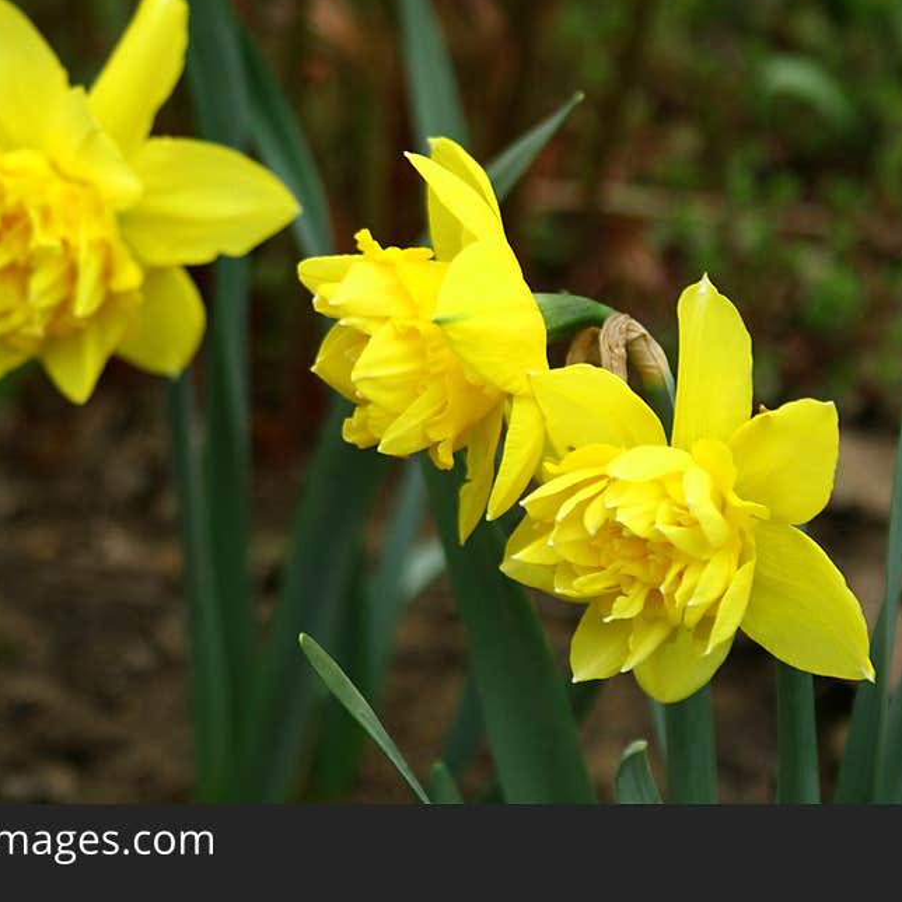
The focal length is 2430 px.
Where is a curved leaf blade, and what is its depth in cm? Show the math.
Pixel: (359, 709)
Edge pixels: (301, 633), (429, 801)
Apparent span = √((429 - 301)² + (801 - 633)²) = 211 px
Physical span ≈ 3.7 cm
Depth = focal length · physical span / apparent span = 2430 · 3.7 / 211 = 42.6 cm
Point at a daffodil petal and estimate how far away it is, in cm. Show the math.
Pixel: (202, 203)
Edge pixels: (121, 216), (294, 199)
Apparent span = √((294 - 121)² + (216 - 199)²) = 174 px
Physical span ≈ 3.8 cm
Depth = focal length · physical span / apparent span = 2430 · 3.8 / 174 = 53.1 cm
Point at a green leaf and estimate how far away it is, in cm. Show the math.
Pixel: (230, 467)
Edge pixels: (226, 261), (234, 706)
Apparent span = √((234 - 226)² + (706 - 261)²) = 445 px
Physical span ≈ 10.7 cm
Depth = focal length · physical span / apparent span = 2430 · 10.7 / 445 = 58.4 cm
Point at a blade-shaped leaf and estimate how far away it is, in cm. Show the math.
Pixel: (199, 604)
Edge pixels: (182, 377), (220, 797)
Apparent span = √((220 - 182)² + (797 - 377)²) = 422 px
Physical span ≈ 10.3 cm
Depth = focal length · physical span / apparent span = 2430 · 10.3 / 422 = 59.3 cm
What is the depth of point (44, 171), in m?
0.512
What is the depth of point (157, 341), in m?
0.539
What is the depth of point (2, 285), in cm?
50.6
